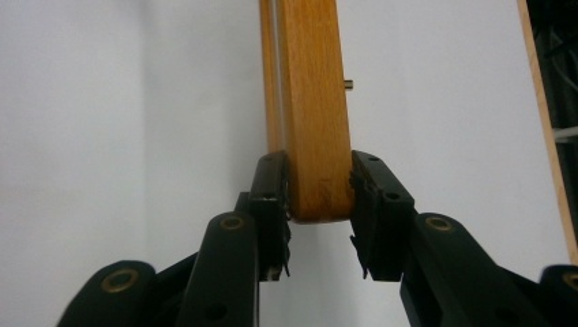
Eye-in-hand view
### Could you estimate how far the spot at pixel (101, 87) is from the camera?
Somewhere near 18.1 centimetres.

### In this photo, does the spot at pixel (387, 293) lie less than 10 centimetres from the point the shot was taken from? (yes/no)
no

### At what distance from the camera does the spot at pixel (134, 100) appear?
18.7 centimetres.

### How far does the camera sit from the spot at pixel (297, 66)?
9.5 centimetres or so.

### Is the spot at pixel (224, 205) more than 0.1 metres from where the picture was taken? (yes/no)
yes

